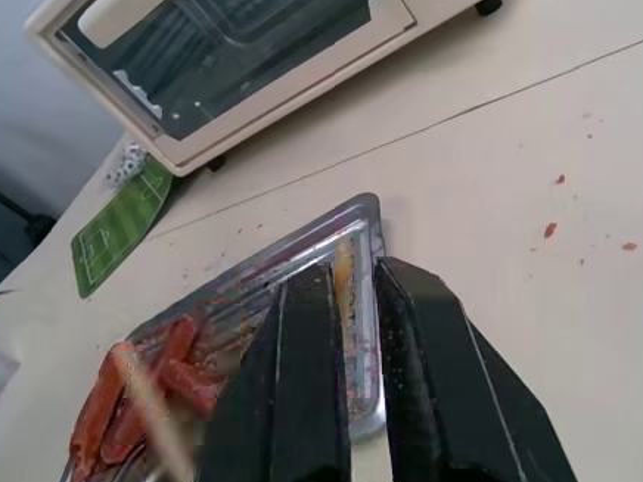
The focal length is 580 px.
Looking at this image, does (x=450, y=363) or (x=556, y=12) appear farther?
(x=556, y=12)

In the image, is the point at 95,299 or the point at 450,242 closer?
the point at 450,242

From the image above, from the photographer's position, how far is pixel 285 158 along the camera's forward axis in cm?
47.3

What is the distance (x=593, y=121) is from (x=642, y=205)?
0.063 meters

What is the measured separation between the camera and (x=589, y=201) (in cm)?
23.5

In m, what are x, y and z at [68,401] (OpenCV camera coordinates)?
(-0.189, 0.120, 0.435)

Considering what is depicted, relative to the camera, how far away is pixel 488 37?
0.383 m

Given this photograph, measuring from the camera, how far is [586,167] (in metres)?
0.248

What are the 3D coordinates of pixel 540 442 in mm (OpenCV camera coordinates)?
(24, 22, 63)

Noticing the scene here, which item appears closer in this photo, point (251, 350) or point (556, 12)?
point (251, 350)

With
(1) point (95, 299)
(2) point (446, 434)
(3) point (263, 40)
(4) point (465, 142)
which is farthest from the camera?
(1) point (95, 299)

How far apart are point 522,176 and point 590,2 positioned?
0.448 feet

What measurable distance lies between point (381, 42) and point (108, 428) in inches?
12.01

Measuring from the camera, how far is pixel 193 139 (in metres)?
0.500

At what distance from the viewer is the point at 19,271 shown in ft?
2.579

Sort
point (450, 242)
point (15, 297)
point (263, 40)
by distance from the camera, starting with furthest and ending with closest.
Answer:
point (15, 297), point (263, 40), point (450, 242)

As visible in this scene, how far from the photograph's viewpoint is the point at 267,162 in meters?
0.491

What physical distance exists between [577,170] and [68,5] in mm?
379

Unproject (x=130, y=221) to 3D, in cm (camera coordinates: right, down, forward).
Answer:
(-20.0, -2.0, 61.0)

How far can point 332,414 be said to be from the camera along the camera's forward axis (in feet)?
0.209

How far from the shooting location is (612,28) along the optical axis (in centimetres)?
29.9

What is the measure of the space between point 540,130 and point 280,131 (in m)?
0.276

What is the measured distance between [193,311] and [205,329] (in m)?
0.024
